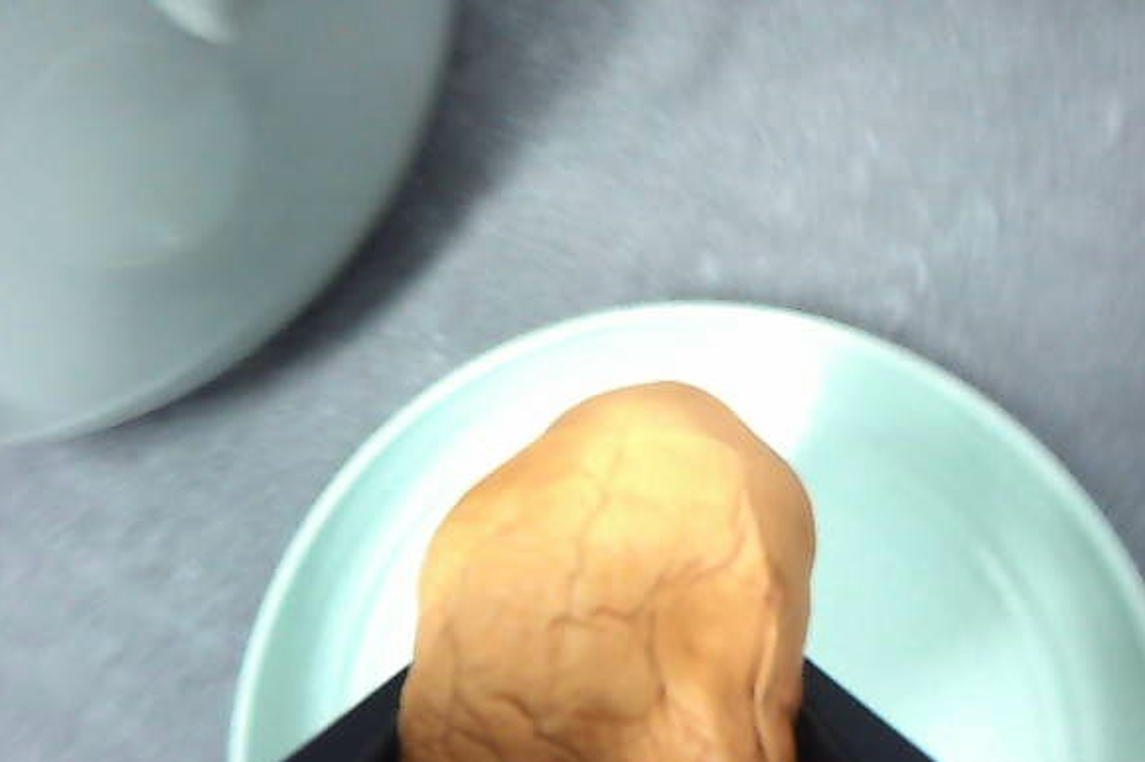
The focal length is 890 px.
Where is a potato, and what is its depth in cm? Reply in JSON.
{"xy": [601, 701], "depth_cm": 8.5}
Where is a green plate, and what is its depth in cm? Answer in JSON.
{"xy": [986, 612], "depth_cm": 20.2}
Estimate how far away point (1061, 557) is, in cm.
19.0
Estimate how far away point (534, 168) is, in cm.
26.1
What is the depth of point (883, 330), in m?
0.229
